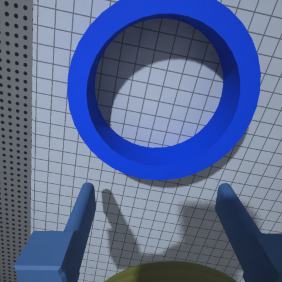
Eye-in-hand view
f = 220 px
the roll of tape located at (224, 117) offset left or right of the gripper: Right by 1.5 inches.
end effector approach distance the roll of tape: 0.2 inches.
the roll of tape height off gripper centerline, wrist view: Up by 2.0 inches.
